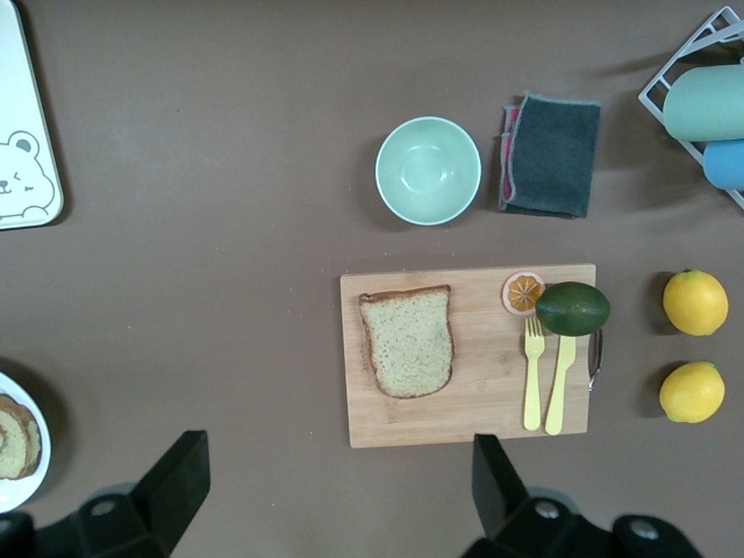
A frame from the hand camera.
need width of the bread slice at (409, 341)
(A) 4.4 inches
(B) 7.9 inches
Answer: (A)
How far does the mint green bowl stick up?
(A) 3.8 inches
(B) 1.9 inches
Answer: (B)
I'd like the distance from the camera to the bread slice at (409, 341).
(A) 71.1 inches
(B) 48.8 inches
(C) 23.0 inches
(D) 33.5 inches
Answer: (C)
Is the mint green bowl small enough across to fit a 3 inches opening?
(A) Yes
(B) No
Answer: (B)
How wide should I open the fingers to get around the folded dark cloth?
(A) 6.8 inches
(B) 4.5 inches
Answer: (B)
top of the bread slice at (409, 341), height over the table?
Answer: 0.6 inches
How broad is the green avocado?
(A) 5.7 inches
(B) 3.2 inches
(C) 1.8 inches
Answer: (B)
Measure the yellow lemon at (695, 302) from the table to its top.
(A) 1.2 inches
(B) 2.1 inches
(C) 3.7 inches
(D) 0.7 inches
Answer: (B)
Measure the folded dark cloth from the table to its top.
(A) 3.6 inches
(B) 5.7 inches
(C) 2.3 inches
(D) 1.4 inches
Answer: (D)
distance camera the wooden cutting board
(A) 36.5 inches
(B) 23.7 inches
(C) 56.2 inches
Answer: (B)
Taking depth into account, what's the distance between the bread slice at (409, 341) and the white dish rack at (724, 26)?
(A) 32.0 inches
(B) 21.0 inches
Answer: (B)
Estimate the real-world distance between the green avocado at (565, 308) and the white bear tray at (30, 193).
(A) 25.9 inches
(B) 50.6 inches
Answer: (A)
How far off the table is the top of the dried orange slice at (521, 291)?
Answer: 0.7 inches
